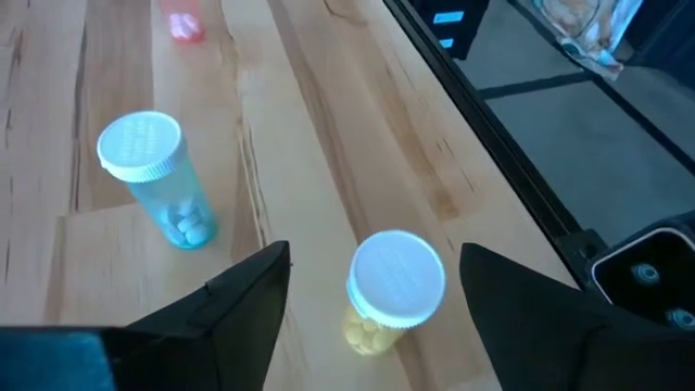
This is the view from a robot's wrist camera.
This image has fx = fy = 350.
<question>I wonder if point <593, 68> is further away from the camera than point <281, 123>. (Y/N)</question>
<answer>Y</answer>
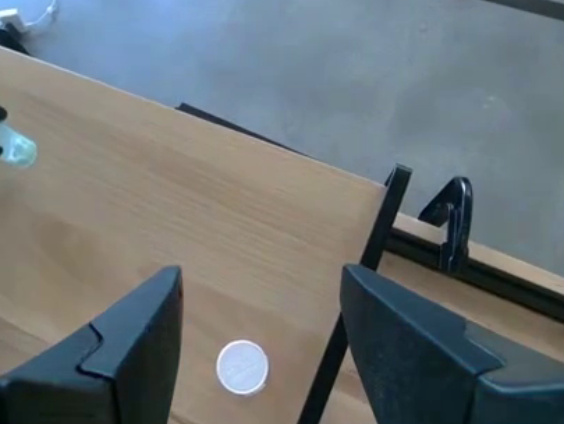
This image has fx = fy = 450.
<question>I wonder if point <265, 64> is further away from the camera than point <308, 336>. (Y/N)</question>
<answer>Y</answer>
